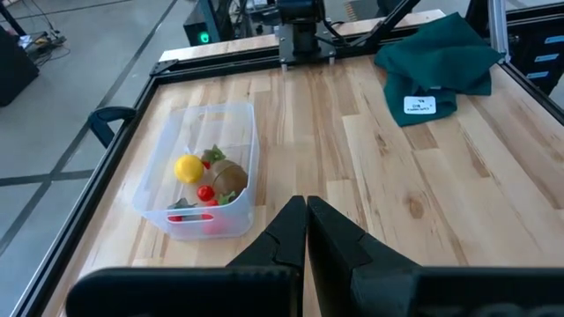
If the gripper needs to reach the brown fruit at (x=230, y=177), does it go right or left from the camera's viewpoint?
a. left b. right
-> a. left
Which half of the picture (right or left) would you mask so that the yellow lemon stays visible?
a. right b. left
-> a. right
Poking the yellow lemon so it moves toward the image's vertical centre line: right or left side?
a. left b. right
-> a. left
